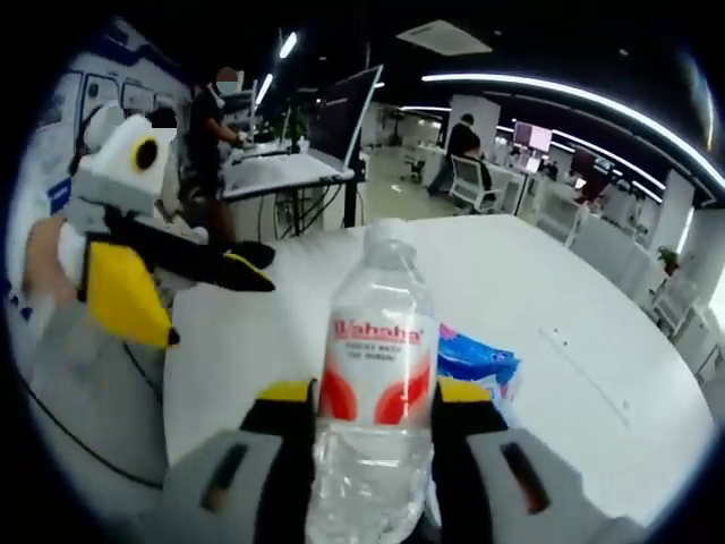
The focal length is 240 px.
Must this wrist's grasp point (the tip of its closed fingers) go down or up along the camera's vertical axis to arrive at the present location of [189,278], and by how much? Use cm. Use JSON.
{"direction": "up", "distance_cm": 5.3}

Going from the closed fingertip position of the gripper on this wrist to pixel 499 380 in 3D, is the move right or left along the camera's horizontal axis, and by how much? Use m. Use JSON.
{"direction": "right", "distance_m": 0.141}

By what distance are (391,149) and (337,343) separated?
5501 mm

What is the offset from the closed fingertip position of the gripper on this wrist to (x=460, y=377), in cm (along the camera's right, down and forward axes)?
(9.5, 6.9, 12.7)

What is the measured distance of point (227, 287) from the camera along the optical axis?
0.500ft

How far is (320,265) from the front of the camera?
0.439 m

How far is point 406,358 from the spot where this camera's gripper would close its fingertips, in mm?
49

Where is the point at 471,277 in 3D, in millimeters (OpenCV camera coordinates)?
(205, 4, 463)

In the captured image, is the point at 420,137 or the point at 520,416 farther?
the point at 420,137

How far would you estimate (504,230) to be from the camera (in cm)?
73.1

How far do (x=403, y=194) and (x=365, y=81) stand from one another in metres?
3.392

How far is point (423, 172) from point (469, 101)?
7.382 feet

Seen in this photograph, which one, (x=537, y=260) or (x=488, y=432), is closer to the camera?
(x=488, y=432)

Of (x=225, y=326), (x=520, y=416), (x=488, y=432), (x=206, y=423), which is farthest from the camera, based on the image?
(x=225, y=326)

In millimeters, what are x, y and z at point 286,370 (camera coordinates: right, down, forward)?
(-104, 113, 254)

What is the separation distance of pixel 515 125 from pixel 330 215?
295.8 cm

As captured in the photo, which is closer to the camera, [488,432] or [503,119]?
[488,432]

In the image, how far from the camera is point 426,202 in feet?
11.176

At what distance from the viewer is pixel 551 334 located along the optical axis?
33.5cm

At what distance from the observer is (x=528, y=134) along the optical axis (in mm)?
2336

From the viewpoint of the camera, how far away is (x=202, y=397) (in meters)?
0.196

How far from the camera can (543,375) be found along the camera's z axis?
0.264m

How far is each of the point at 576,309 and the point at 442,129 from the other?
211.70 inches

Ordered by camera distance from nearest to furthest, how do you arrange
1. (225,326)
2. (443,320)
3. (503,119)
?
(225,326) → (443,320) → (503,119)

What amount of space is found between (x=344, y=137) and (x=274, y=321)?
379mm

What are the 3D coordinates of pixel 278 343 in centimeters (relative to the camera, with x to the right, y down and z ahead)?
(-12.4, 8.9, 28.3)

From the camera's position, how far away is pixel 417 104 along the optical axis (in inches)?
171.11
